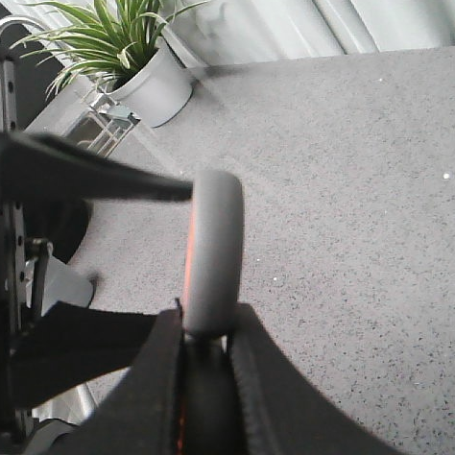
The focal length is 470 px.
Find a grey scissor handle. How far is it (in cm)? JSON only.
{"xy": [213, 248], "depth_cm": 9.4}
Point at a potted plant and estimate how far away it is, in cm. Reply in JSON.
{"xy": [131, 47], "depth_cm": 100.8}
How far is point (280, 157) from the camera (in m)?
0.707
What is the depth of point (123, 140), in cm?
127.4
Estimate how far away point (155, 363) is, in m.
0.087
